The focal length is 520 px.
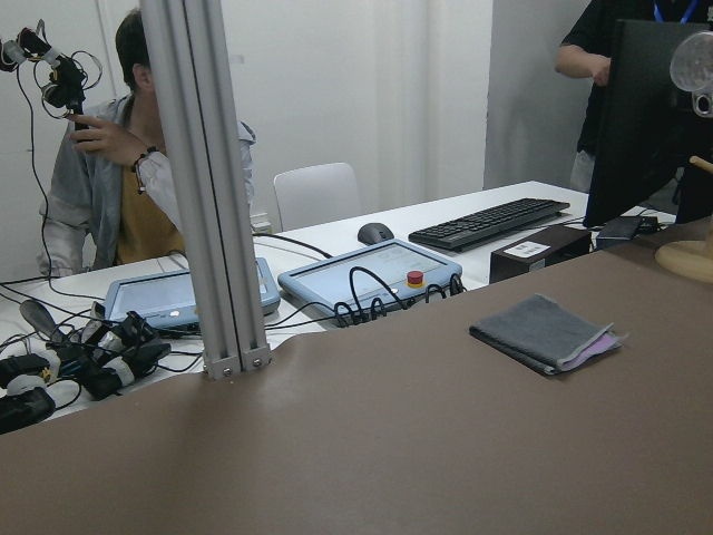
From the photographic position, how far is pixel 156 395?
1.720 feet

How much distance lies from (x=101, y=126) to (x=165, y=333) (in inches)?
22.33

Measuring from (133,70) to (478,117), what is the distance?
152.9 centimetres

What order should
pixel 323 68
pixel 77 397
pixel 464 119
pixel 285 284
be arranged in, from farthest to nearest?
pixel 323 68 > pixel 464 119 > pixel 285 284 > pixel 77 397

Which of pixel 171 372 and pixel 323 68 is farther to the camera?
pixel 323 68

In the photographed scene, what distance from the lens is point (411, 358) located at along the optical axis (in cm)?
57.0

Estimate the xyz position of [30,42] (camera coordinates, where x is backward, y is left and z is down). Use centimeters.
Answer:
(-94.2, 59.7, -41.6)

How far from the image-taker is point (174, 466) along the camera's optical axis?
0.433m

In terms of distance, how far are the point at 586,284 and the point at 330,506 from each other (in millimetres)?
499

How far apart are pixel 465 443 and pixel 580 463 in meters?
0.093

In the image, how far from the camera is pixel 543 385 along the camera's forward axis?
0.516 meters

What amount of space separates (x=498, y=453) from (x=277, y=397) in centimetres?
21.4

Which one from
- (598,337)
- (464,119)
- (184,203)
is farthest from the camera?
(464,119)

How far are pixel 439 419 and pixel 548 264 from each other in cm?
55.5

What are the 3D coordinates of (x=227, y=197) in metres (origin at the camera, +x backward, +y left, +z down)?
(-0.489, 0.122, -0.069)

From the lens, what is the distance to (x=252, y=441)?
45.6cm

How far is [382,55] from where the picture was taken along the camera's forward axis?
257.4 centimetres

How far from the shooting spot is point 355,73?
2590 millimetres

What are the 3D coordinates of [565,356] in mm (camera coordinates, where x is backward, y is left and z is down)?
(-542, -218, 90)

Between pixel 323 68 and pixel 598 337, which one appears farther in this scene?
pixel 323 68

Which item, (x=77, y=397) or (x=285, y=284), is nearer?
(x=77, y=397)

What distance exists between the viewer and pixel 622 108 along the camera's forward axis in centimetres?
81.1

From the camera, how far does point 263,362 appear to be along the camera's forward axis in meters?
0.561
